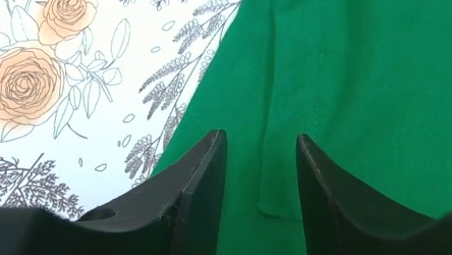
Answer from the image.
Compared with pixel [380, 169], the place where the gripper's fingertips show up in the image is higher.
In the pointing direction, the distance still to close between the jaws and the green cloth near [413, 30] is 0.056 m.
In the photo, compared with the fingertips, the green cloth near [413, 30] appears higher.
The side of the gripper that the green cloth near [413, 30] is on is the right.
